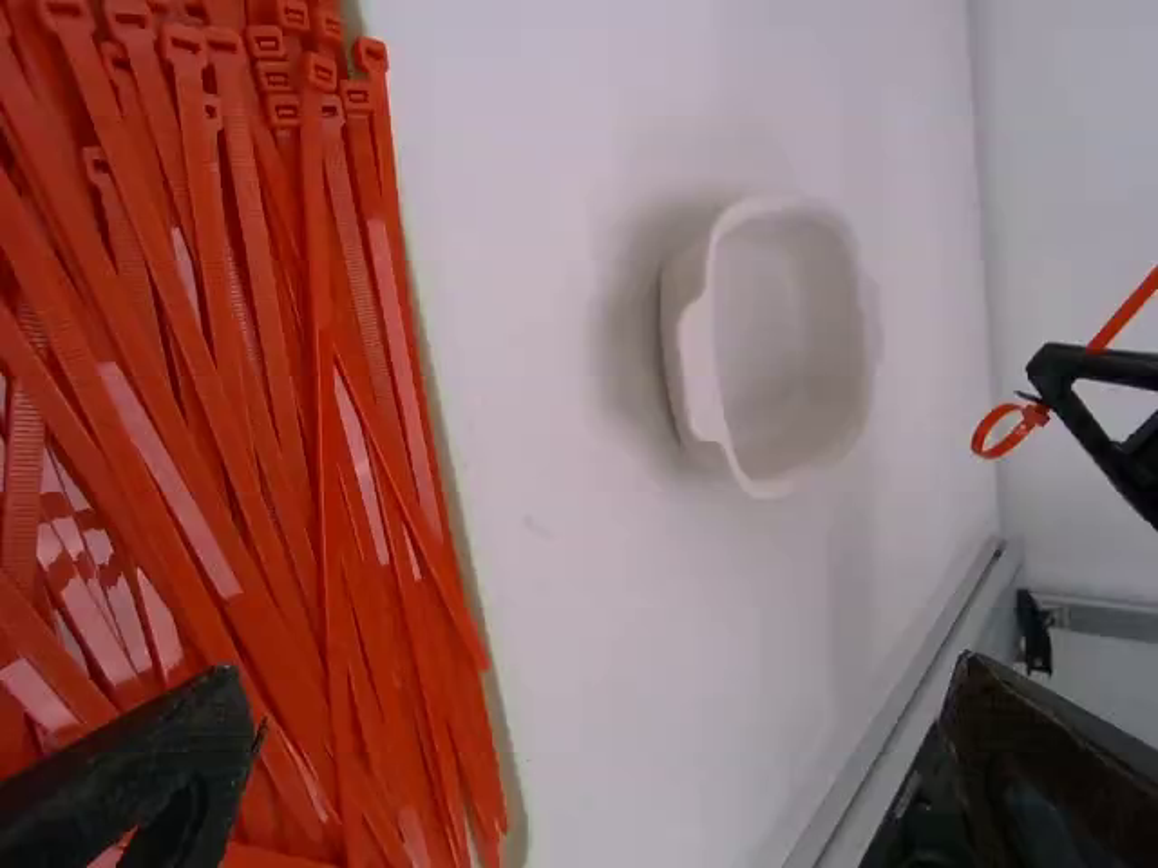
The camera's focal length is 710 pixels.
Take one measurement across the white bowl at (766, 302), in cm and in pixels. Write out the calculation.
True size ≈ 14.6 cm
Opposite edges: (760, 200), (782, 494)
Size in pixels = sqrt((782 - 760)^2 + (494 - 200)^2) = 295 px
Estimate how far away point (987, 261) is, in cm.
87.6
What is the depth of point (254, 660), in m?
0.19
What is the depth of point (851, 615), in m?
0.54
